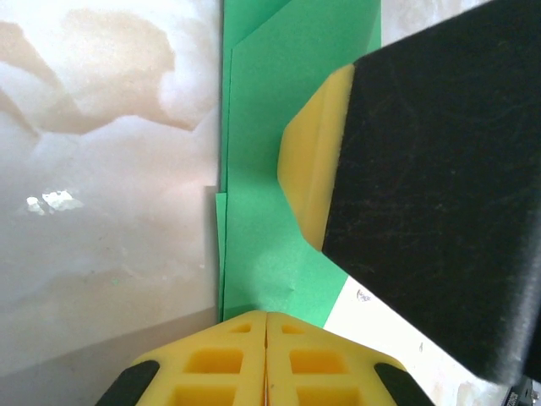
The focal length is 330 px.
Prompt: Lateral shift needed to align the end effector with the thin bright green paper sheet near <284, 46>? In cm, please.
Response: right: 0.5 cm

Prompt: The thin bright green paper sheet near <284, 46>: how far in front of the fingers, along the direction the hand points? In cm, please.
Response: about 4.5 cm

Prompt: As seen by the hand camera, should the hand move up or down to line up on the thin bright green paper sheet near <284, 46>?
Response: up

